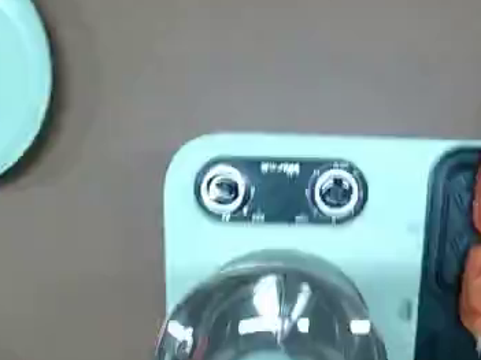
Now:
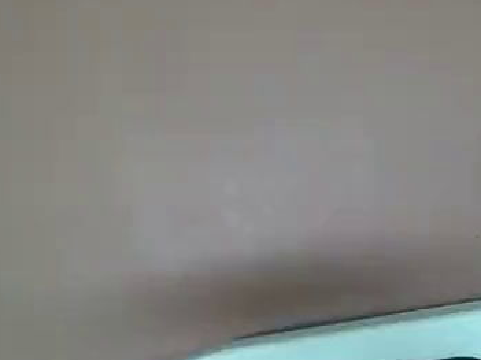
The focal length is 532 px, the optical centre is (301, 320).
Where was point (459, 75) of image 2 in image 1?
[384, 16]
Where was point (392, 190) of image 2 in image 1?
[334, 76]
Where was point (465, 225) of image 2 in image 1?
[372, 104]
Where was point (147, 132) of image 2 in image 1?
[204, 15]
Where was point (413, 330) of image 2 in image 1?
[319, 140]
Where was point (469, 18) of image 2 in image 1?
out of view
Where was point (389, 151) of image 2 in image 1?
[337, 53]
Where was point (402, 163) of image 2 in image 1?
[342, 61]
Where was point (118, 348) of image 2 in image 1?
[166, 137]
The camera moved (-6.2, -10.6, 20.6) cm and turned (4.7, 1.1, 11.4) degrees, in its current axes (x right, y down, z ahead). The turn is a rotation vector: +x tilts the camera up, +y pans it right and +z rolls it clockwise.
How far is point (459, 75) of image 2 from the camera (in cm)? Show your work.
In image 1: (384, 16)
Lens distortion: small
Corrected for the turn = (384, 16) rotated by (-4.7, -1.1, -11.4) degrees = (316, 63)
Disparity in x = 316 - 459 = -143 px
Pixels from centre = 316 - 301 = 15 px
Depth = (focal length * move right - pixels from centre * move ahead) / disparity = (532 * (-6.2) - 15 * 20.6) / (-143) = (-3298.4 - 309) / (-143) = -3607.4 / (-143) = 25.2 cm
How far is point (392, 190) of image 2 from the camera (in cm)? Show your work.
In image 1: (334, 76)
Lens distortion: small
Corrected for the turn = (334, 76) rotated by (-4.7, -1.1, -11.4) degrees = (280, 126)
Disparity in x = 280 - 392 = -112 px
Pixels from centre = 280 - 301 = -21 px
Depth = (focal length * move right - pixels from centre * move ahead) / disparity = (532 * (-6.2) - (-21) * 20.6) / (-112) = (-3298.4 - (-432.6)) / (-112) = -2865.8 / (-112) = 25.6 cm
